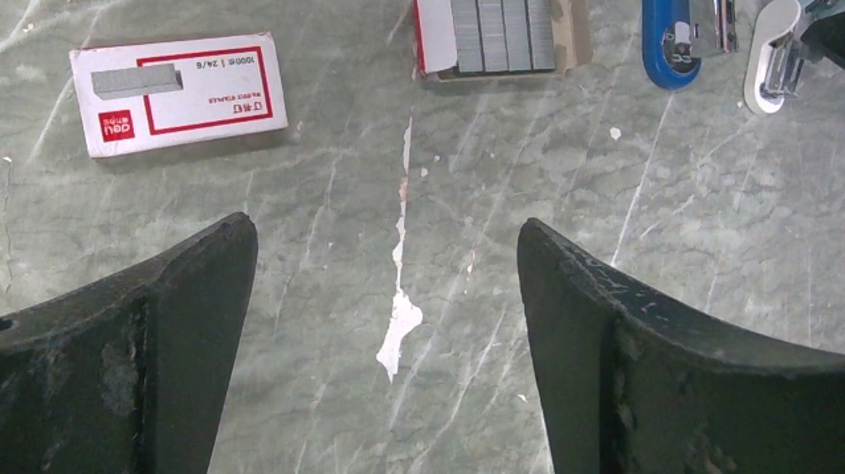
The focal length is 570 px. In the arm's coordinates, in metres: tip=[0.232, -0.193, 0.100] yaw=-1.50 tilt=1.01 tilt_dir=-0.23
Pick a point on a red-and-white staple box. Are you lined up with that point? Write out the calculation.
Red-and-white staple box: pixel (179, 92)
Spot straight below the gripper: (297, 214)
Offset right in the image ≈ -0.047 m
Offset up in the image ≈ 0.044 m
Image right, in the arm's axes = (cos(yaw), sin(yaw)) = (cos(-1.50), sin(-1.50)) = (0.071, -0.997)
Image up, in the arm's axes = (-sin(yaw), cos(yaw)) = (0.997, 0.071)
Move = offset right × image right + offset up × image up = -0.047 × (0.071, -0.997) + 0.044 × (0.997, 0.071) = (0.041, 0.050) m
New position = tip + move = (0.232, -0.193) + (0.041, 0.050) = (0.273, -0.143) m
Distance to move = √(0.041² + 0.050²) = 0.065 m
Lined up (within 0.02 m)? 0.065 ≥ 0.02, so no
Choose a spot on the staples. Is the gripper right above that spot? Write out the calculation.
Staples: pixel (499, 33)
Spot straight below the gripper: (297, 214)
Offset right in the image ≈ 0.090 m
Offset up in the image ≈ 0.083 m
Image right, in the arm's axes = (cos(yaw), sin(yaw)) = (cos(-1.50), sin(-1.50)) = (0.071, -0.997)
Image up, in the arm's axes = (-sin(yaw), cos(yaw)) = (0.997, 0.071)
Move = offset right × image right + offset up × image up = 0.090 × (0.071, -0.997) + 0.083 × (0.997, 0.071) = (0.089, -0.084) m
New position = tip + move = (0.232, -0.193) + (0.089, -0.084) = (0.321, -0.277) m
Distance to move = √(0.089² + (-0.084)²) = 0.122 m
Lined up (within 0.02 m)? 0.122 ≥ 0.02, so no
